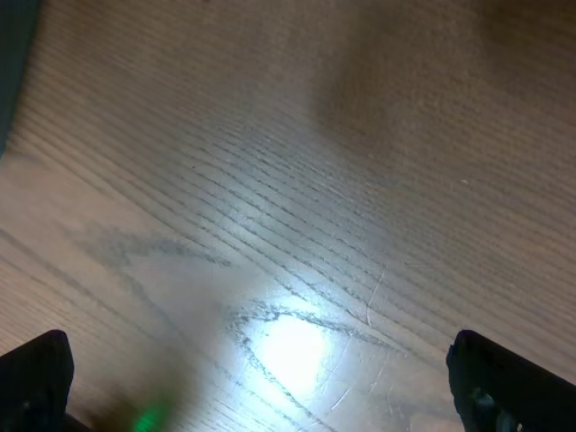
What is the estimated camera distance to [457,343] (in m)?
0.091

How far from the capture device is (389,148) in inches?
7.77

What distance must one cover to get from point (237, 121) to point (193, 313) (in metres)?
0.125

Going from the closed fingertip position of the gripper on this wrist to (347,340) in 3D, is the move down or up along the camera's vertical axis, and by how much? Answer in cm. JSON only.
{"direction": "down", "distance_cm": 3.9}

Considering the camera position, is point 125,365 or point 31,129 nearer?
point 31,129

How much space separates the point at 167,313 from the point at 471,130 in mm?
206

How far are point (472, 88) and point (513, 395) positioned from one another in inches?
5.90

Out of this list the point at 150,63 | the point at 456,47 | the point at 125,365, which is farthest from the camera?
the point at 125,365

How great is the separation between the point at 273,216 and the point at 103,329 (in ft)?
0.508

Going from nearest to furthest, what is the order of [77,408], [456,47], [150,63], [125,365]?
[456,47], [150,63], [125,365], [77,408]

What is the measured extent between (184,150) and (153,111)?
0.093 ft

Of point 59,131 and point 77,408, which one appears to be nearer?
point 59,131

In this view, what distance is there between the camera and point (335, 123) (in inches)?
7.82

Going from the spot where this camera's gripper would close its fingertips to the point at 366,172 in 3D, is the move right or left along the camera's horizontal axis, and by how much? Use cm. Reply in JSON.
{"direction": "right", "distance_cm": 4.8}

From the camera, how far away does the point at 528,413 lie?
6.7cm

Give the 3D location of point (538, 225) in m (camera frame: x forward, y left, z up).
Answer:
(0.195, -0.119, -0.004)

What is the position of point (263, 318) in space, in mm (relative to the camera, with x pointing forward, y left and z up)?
(239, 16, -63)

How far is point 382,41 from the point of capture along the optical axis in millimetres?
184

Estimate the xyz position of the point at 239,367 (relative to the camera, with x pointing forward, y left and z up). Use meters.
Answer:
(0.253, 0.032, -0.100)

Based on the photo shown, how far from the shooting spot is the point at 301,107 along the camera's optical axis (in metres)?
0.200

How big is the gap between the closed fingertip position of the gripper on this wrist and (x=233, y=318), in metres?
0.154

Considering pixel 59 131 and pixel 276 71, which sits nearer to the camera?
pixel 276 71

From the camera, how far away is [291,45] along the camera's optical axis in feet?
0.630

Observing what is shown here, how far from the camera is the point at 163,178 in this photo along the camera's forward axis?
0.226 m

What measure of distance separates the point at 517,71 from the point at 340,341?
16.4 centimetres

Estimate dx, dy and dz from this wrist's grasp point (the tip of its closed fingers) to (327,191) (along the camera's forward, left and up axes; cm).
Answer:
(11.5, -2.9, 4.7)

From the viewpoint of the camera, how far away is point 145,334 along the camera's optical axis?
261 mm
